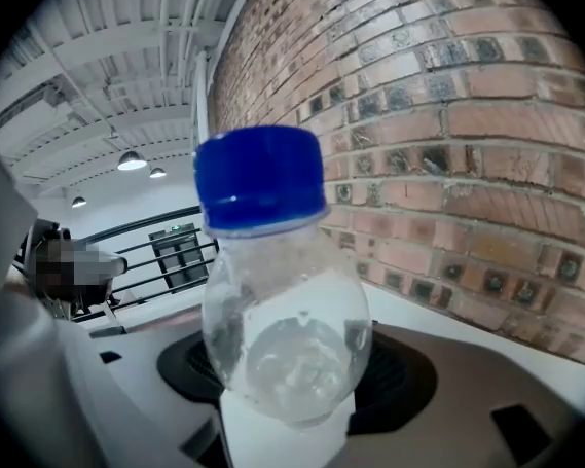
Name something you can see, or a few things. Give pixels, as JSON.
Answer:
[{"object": "bottle", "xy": [277, 340]}]

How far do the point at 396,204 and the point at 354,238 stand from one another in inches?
5.12

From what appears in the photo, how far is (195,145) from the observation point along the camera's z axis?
11.281ft

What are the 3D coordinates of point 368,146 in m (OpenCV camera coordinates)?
(0.153, -0.177, 0.273)

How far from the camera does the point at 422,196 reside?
0.22 metres

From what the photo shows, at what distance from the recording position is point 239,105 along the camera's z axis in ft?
2.42

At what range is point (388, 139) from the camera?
237 mm

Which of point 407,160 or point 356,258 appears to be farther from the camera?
point 356,258

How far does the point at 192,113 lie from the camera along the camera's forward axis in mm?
1948

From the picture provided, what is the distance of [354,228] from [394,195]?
12.2 cm

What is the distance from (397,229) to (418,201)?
6.9cm

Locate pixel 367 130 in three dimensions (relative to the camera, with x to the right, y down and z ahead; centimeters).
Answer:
(15.1, -21.0, 26.3)

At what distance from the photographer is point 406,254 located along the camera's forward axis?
0.858 ft

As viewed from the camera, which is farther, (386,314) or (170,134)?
(170,134)

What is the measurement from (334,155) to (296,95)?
251mm

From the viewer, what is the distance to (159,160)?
437.7 cm

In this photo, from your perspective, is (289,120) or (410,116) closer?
(410,116)

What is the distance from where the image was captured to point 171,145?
3.77 m
